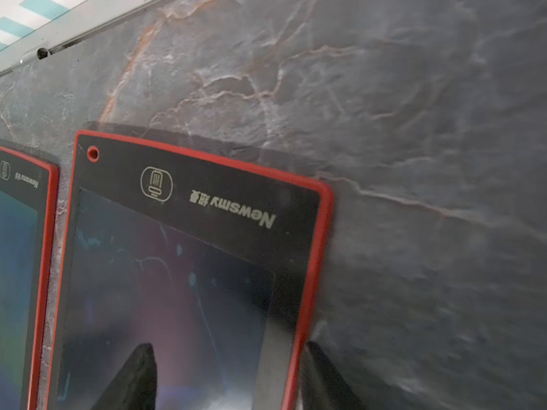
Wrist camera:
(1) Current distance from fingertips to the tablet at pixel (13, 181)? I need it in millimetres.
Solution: 209 millimetres.
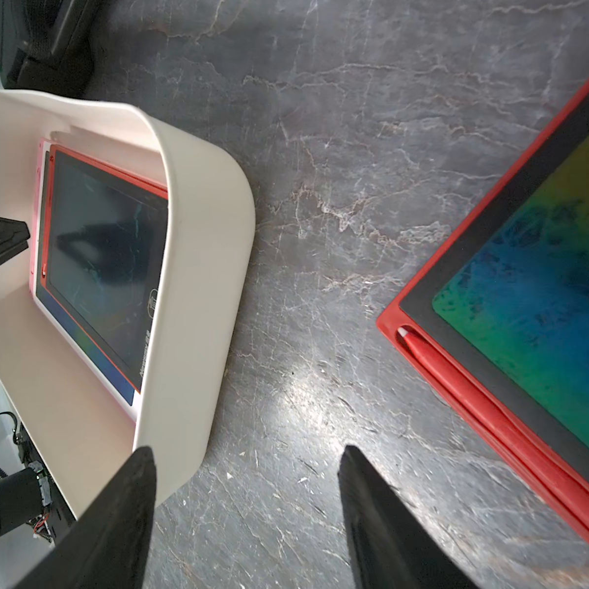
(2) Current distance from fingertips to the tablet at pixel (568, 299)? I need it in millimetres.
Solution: 129 millimetres.
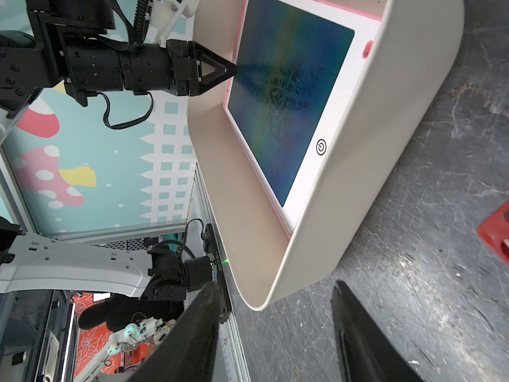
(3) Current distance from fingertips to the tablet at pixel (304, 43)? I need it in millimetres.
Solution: 211 millimetres.
